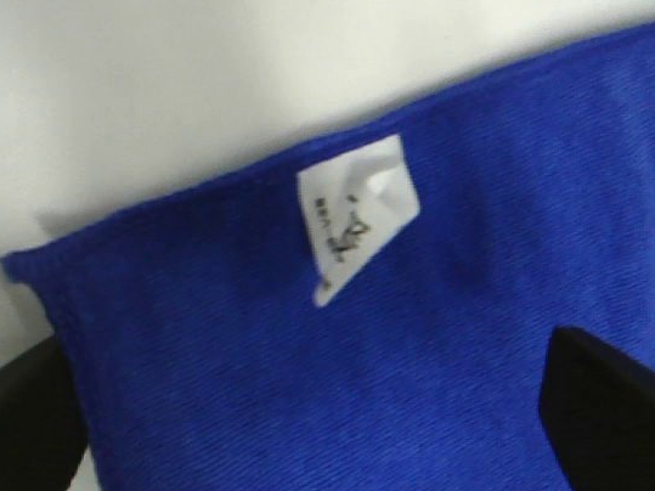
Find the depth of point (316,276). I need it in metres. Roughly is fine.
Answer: 0.13
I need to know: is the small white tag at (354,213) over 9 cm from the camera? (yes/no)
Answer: yes
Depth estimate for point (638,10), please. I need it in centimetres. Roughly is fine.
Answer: 14
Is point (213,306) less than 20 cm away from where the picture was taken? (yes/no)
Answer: yes
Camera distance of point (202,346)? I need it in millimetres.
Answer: 126
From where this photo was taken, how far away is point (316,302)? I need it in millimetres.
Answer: 132
